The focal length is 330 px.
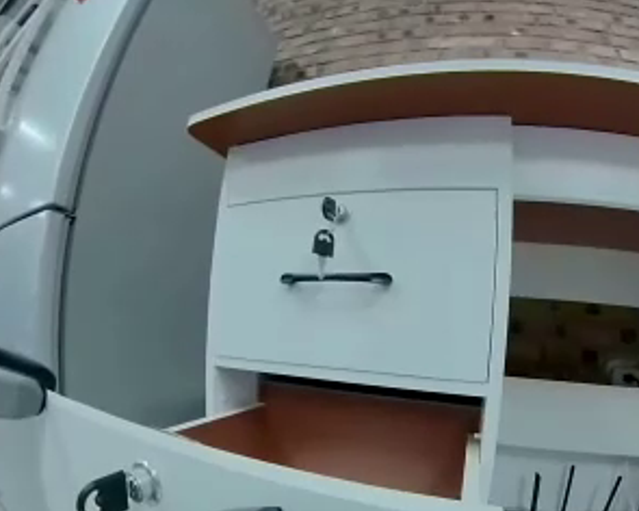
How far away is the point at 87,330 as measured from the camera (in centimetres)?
55.9

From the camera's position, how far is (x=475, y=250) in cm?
26.7

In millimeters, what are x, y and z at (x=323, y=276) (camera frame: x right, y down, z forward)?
(4, 18, 300)

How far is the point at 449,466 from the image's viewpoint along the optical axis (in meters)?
0.272

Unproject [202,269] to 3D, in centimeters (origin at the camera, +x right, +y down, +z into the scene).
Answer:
(-30.0, 2.8, 85.8)

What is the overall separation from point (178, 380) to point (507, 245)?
2.517ft

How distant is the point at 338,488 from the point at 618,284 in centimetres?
72.5

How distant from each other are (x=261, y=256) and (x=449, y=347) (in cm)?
21.8

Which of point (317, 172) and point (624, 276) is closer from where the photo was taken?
point (317, 172)

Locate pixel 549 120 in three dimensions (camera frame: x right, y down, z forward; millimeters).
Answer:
(207, -143, 270)

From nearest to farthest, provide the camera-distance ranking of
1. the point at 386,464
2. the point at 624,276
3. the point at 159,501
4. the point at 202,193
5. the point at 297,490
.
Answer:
the point at 297,490, the point at 159,501, the point at 386,464, the point at 624,276, the point at 202,193

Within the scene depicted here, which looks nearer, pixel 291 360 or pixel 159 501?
pixel 159 501

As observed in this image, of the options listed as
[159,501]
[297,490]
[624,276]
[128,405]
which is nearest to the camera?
[297,490]

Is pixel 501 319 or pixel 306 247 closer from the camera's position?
pixel 501 319

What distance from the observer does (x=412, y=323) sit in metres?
0.275

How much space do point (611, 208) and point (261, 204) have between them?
1.187ft

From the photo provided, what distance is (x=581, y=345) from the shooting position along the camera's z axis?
1.962 ft

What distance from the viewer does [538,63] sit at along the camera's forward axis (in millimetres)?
224

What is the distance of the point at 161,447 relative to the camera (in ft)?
0.364

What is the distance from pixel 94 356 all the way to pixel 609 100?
81.3cm

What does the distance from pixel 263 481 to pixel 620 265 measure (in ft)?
2.468

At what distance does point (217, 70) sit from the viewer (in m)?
0.893

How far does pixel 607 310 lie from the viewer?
23.18 inches
